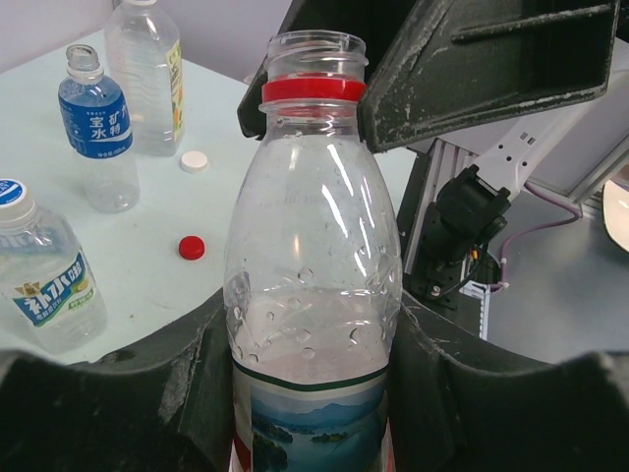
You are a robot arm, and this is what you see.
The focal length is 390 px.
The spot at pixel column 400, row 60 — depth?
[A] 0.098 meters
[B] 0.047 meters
A
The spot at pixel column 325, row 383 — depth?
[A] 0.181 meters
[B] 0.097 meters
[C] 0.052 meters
B
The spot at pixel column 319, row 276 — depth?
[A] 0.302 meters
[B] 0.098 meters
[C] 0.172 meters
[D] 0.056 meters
B
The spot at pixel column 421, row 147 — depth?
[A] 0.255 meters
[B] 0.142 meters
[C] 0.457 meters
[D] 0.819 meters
D
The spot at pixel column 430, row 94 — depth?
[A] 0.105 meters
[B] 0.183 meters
A
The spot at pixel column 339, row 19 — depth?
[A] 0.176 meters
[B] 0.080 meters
A
